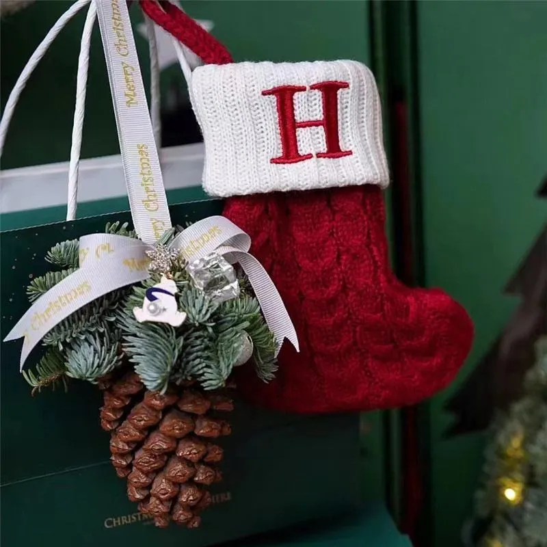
**farther from camera: the hanging ornament bundle at column 157, row 366 or the red knit stocking at column 348, row 307?**
The red knit stocking.

**Hey, how wide's the hanging ornament bundle at column 157, row 366? Report lengths in inches.**
~6.1 inches.

**How far apart are the red knit stocking at column 348, row 307 and the pine cone ornament at column 166, row 445 in real space, point to point? Report lengths in inches.**
~5.8 inches.

